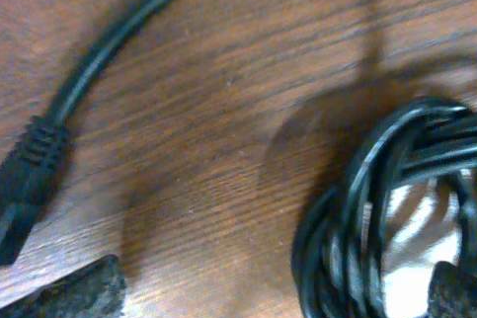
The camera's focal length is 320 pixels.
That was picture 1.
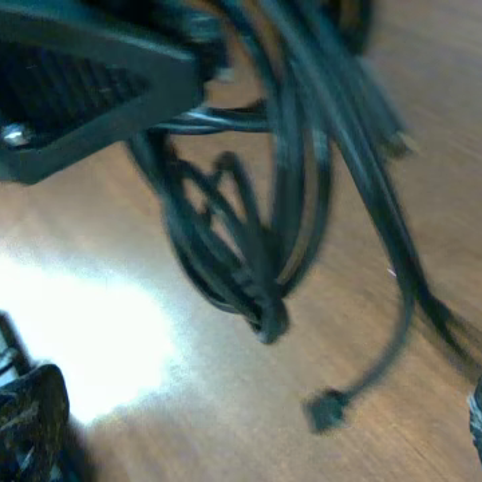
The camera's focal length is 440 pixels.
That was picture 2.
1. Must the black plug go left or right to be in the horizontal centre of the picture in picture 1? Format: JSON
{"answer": "right"}
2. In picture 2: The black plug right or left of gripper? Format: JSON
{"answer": "right"}
